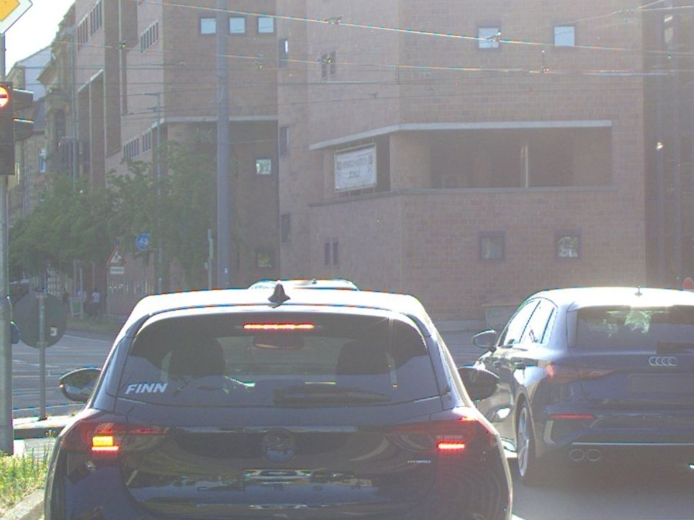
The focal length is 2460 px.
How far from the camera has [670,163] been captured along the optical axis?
78.3 metres

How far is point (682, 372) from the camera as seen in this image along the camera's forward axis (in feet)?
54.6

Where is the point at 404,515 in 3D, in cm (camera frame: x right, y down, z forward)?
(20, 87, 838)

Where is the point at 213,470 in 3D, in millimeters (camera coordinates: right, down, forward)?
(-459, 721, 8450)

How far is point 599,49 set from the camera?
7768 centimetres

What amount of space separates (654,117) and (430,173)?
7425 millimetres

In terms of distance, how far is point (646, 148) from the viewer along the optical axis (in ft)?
255

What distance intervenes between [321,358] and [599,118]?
2735 inches

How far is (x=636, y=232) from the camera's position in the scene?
255 feet

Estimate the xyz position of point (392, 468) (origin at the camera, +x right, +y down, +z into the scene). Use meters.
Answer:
(0.16, 0.72, 8.52)

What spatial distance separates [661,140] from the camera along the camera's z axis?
7760cm

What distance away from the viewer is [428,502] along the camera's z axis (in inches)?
334

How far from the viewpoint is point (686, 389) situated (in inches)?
661

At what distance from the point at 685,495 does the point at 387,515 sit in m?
8.91

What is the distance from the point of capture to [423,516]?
8.46m

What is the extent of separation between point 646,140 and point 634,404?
61573 mm
